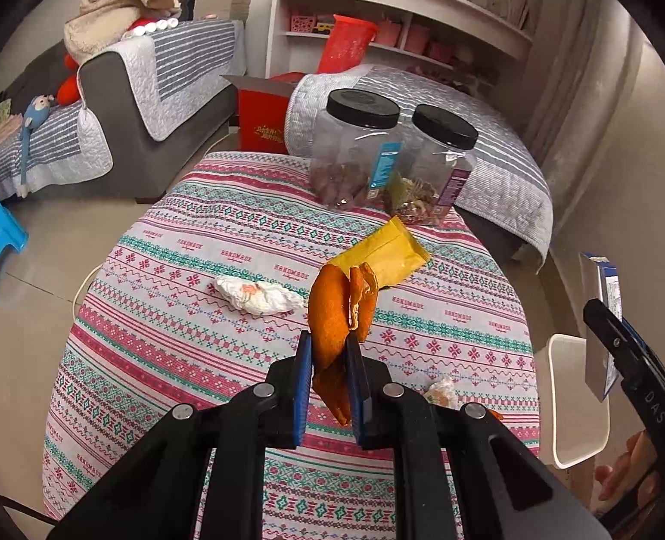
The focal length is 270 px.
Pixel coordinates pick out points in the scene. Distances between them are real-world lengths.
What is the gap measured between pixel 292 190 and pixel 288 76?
0.708m

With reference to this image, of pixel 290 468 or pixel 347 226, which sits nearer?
pixel 290 468

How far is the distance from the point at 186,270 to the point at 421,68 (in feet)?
4.373

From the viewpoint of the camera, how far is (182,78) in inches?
20.87

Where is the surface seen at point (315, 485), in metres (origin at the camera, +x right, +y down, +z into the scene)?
(-0.015, 0.194, 0.181)

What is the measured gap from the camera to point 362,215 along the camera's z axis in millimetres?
380

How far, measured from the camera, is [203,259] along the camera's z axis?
0.300m

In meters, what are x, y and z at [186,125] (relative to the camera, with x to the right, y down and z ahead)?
(-0.468, -0.469, 0.670)

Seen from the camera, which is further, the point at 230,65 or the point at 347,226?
the point at 230,65

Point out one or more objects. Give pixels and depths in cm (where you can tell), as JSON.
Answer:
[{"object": "orange peel", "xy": [334, 313], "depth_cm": 11.5}, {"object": "crumpled tissue", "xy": [259, 294], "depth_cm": 25.7}, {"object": "yellow wrapper", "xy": [386, 257], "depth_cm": 32.3}, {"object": "table", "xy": [170, 300], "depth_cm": 26.1}, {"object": "white bin", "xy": [575, 403]}, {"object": "smaller tissue wad", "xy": [439, 388], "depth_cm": 23.2}]

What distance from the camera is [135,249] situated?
29.0 cm

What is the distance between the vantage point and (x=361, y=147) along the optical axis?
0.971 ft

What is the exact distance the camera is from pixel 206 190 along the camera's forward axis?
0.368 m

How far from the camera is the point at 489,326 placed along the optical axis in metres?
0.304

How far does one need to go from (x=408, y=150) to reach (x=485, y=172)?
0.190 meters

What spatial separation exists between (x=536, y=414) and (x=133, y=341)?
50.3 centimetres

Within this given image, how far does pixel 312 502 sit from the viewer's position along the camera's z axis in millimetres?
169

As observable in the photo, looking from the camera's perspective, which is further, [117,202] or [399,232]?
[117,202]
